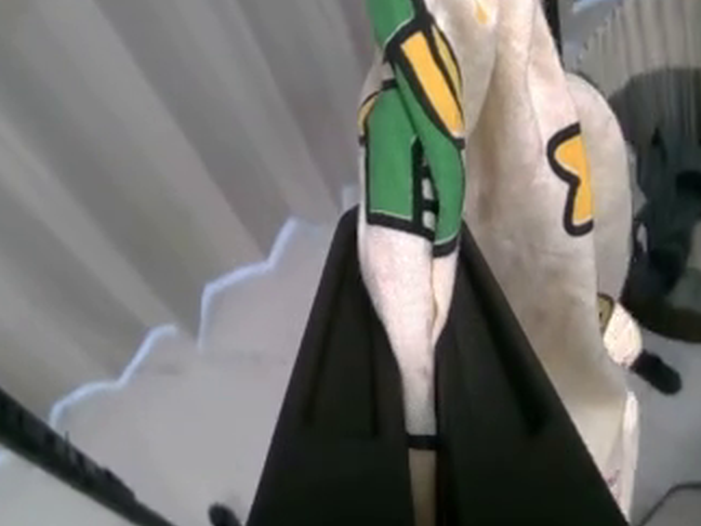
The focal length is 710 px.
Question: So how far is the spot at pixel x=239, y=358 from the spot at pixel x=98, y=94? Give it in cm.
Answer: My estimate is 60 centimetres.

Question: What's the camera depth reading for the spot at pixel x=189, y=141? Give it in cm.
Answer: Roughly 134 centimetres from the viewpoint.

Question: camera to the spot at pixel x=98, y=94 distance pls
Give it in cm.
Answer: Estimated at 120 centimetres.

Question: What's the distance from my viewpoint to the spot at pixel x=55, y=275? Give it in cm.
Answer: Somewhere near 133 centimetres.

Question: From this vantage point, how far off is the spot at pixel x=660, y=446? Give it in cm.
Answer: Looks like 114 centimetres.

Question: Measure the spot at pixel x=161, y=286 to the spot at pixel x=55, y=275, straight line. Give it in cm.
Answer: approx 22 centimetres

